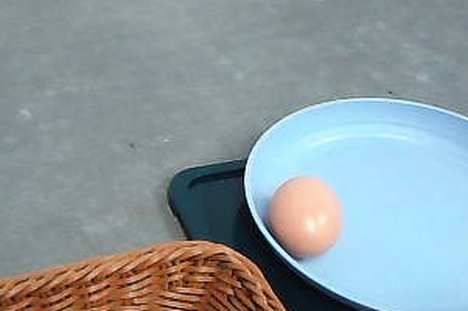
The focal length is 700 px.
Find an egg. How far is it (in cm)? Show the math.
Location: (303, 210)
Edges: (304, 176), (304, 255)
Size in pixels = 255 - 176 = 79 px
Actual size ~ 5.2 cm
Distance from the camera = focal length * actual size / size in pixels = 700 * 5.2 / 79 = 46.1 cm
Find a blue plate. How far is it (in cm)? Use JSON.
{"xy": [459, 234], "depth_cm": 46.9}
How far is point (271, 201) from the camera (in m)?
0.45
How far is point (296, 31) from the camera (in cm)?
66.5
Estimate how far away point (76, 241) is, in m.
0.46
